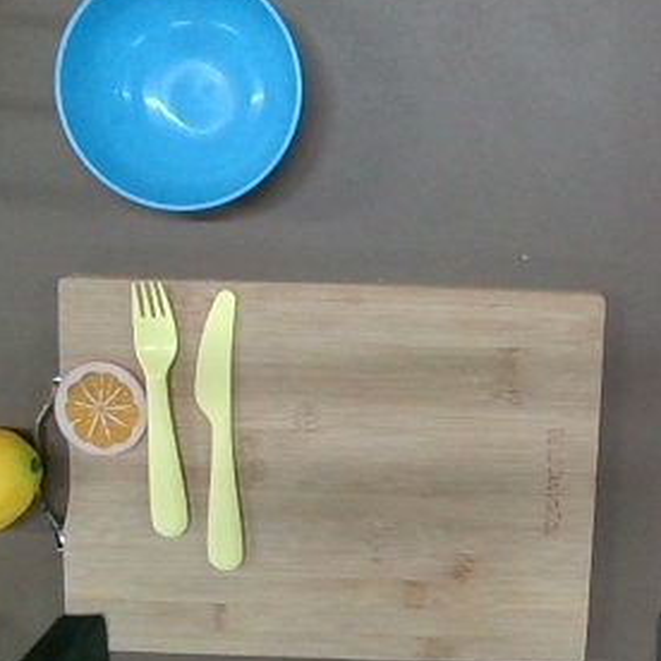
Prompt: Would the cutting board at (417, 427) take up less room on the table than the orange at (96, 405)?
Options: no | yes
Response: no

Prompt: Would a computed width ratio of the orange at (96, 405) over the cutting board at (417, 427) below one be a mistake?
Options: no | yes
Response: no

